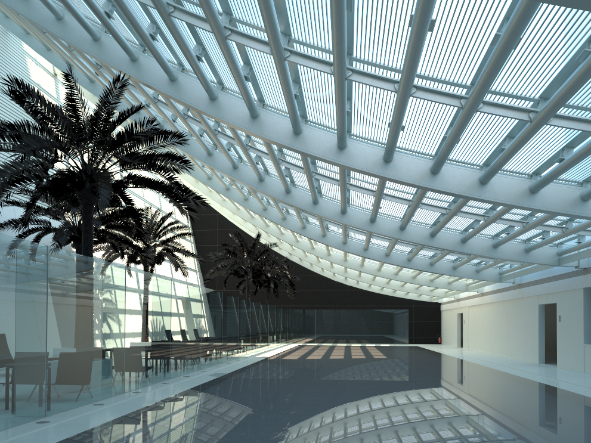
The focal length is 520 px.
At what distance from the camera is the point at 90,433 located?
662 centimetres

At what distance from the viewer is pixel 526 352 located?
67.2 feet

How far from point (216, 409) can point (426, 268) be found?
50.2 feet

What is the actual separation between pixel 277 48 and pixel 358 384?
817 centimetres

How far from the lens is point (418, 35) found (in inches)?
248

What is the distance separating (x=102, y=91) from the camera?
18428mm

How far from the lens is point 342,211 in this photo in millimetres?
16526

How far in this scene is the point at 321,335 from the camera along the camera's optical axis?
3909cm

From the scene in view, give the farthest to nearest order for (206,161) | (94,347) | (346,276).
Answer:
(346,276), (206,161), (94,347)

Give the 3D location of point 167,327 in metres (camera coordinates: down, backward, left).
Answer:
(2.71, -13.15, 3.29)

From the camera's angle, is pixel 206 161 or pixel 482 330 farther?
pixel 482 330

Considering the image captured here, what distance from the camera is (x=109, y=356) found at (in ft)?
32.2

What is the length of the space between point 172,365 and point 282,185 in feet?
22.4

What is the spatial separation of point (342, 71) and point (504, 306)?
769 inches

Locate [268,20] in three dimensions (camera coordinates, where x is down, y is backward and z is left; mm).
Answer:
(-2504, -7173, 342)

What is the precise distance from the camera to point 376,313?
39036 millimetres

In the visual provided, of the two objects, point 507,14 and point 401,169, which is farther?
point 401,169

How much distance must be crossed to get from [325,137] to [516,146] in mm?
3823

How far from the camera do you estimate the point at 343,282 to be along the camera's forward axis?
40524 mm

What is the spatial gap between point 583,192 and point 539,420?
4646 mm

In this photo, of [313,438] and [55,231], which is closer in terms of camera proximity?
[313,438]

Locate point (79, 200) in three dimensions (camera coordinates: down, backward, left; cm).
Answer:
(-46, -1180, 480)

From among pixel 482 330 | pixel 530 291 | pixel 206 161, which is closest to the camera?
pixel 206 161
